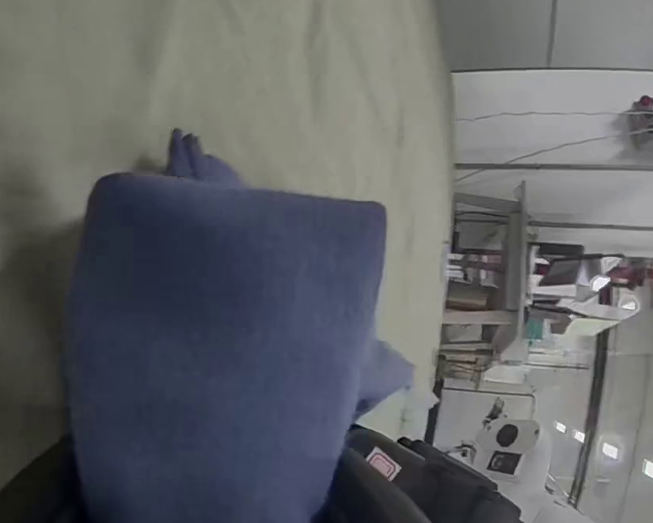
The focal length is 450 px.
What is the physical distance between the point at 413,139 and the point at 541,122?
234.2 cm

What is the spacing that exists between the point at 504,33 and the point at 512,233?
34.92 inches

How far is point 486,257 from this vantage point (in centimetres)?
268.6

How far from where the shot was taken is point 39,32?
6.7 cm

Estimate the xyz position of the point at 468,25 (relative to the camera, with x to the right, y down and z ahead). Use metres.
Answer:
(0.629, -0.926, 1.643)

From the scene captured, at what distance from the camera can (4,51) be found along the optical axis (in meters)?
0.06

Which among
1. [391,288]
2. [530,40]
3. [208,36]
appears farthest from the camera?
[530,40]

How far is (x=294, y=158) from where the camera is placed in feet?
0.64

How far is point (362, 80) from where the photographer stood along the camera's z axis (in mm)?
290

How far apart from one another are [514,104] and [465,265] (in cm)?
100.7

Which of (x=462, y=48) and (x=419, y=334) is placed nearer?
(x=419, y=334)

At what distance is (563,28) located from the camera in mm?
1544

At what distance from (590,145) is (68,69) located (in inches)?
110.97

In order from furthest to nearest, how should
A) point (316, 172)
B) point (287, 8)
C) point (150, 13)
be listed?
point (316, 172)
point (287, 8)
point (150, 13)

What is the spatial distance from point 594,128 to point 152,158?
2852 millimetres

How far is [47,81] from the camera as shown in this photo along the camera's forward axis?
0.07m

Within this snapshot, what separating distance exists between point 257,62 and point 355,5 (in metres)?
0.16

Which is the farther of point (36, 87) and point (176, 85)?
point (176, 85)

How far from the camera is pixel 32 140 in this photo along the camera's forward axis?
7.0 centimetres

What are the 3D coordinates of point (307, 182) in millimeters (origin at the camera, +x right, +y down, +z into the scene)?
(-8, -37, 209)

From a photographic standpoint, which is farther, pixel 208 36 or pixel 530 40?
pixel 530 40

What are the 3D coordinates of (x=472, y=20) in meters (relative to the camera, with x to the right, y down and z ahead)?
(0.637, -0.931, 1.604)

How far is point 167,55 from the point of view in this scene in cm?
10.6
